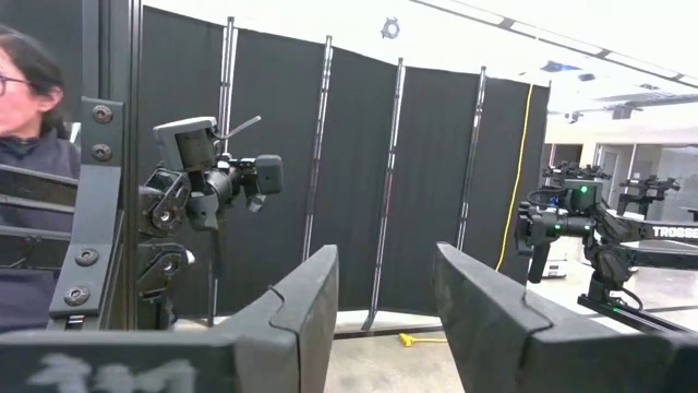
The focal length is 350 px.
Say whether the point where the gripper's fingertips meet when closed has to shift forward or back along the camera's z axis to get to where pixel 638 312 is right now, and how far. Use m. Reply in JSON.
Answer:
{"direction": "forward", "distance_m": 0.583}

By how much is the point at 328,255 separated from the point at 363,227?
7.013 feet

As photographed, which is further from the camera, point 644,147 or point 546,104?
point 644,147

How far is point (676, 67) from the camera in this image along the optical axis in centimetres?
334.5

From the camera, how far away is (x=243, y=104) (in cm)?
191.8

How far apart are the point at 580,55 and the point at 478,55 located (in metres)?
1.00

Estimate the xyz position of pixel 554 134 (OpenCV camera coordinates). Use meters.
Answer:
(2.624, -0.822, 4.489)

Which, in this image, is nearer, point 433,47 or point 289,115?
point 289,115

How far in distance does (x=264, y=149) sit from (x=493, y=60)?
2.28 meters

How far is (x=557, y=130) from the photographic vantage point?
4483 millimetres

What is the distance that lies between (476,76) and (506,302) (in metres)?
2.45

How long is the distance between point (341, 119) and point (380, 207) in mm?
600

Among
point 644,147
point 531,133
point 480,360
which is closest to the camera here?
point 480,360

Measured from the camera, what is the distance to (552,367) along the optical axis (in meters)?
0.05

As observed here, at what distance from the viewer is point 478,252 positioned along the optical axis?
2.40 m

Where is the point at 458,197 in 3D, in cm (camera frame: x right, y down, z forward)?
(72.1, -1.1, 234.6)

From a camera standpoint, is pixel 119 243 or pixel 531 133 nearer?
pixel 119 243

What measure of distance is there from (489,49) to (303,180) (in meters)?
2.15

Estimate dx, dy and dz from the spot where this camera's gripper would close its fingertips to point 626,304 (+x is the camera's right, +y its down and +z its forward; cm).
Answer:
(55.4, 19.7, 60.2)

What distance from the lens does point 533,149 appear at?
7.803 ft

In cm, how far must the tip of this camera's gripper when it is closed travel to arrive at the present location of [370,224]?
213.3

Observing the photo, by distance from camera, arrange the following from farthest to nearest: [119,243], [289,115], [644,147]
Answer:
[644,147], [289,115], [119,243]

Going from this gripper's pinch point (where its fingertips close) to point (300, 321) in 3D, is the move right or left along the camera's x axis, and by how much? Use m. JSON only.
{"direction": "left", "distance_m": 0.019}

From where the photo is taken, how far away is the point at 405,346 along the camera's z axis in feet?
6.62

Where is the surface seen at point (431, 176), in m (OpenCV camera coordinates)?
(0.528, -0.147, 2.300)

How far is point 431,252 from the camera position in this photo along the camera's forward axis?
234.2 centimetres

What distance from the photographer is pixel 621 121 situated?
4.42 metres
